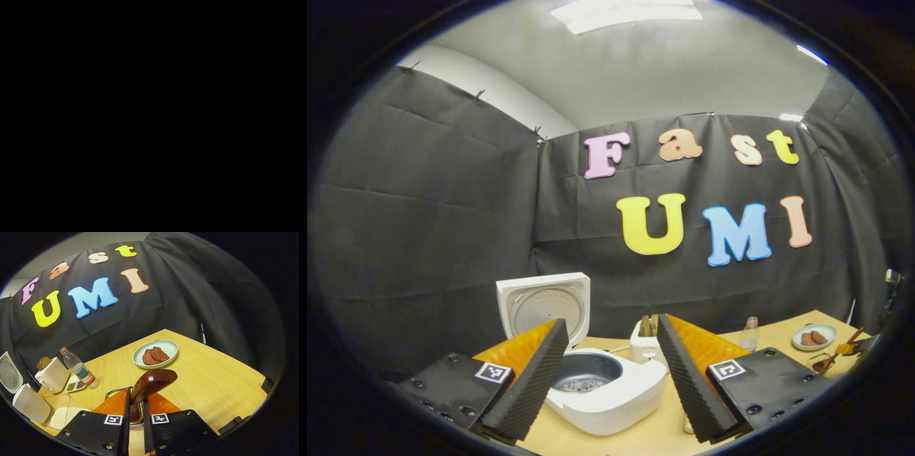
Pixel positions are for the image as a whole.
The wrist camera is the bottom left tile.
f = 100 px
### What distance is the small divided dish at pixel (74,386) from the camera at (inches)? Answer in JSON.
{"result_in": 13.7}

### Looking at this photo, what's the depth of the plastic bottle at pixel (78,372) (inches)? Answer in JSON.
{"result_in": 11.1}

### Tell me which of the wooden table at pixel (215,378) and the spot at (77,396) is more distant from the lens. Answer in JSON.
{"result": "spot at (77,396)"}

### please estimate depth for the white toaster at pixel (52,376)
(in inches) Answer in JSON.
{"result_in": 12.0}

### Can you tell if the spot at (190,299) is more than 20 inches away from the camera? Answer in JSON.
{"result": true}

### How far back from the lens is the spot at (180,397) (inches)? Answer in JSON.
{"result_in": 8.3}

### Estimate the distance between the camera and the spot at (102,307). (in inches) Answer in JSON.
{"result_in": 24.6}

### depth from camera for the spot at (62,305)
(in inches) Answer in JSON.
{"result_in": 19.6}

